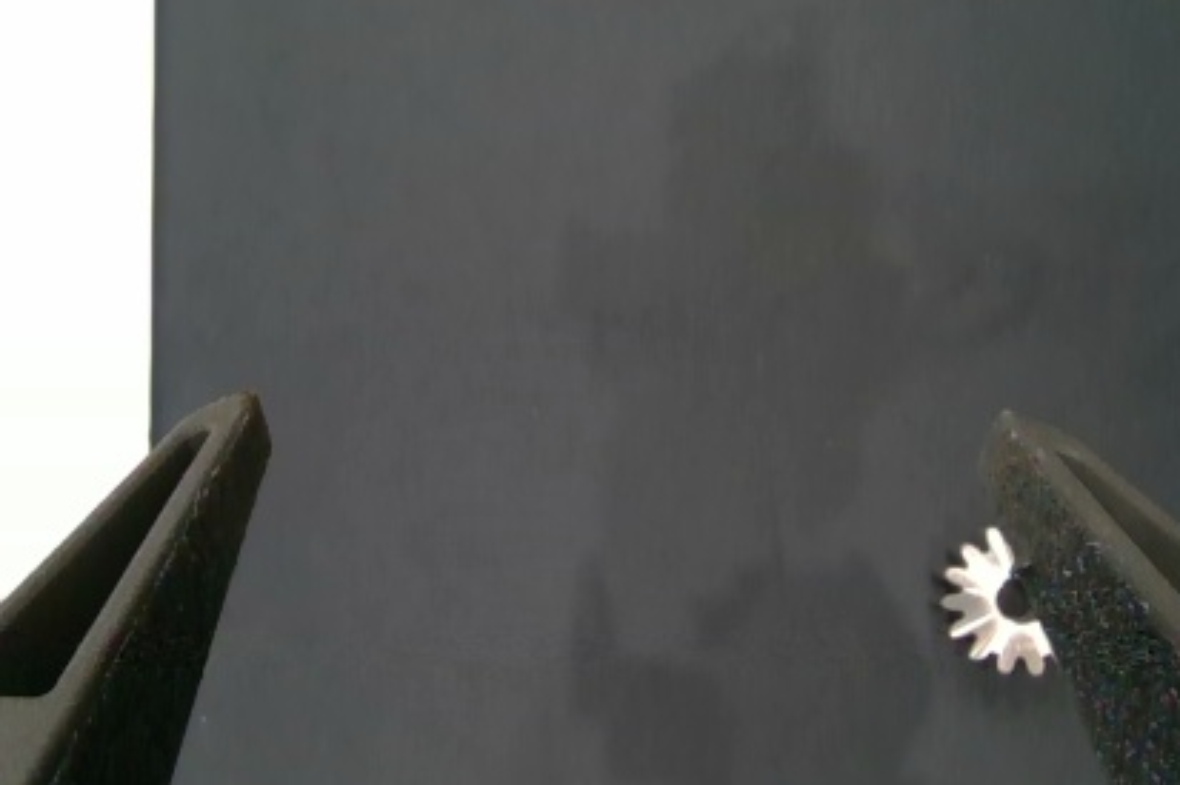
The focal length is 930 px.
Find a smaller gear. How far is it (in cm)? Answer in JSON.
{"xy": [1010, 637], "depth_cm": 32.0}
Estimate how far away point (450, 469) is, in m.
0.401
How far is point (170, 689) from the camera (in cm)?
9.1
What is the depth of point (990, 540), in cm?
34.3
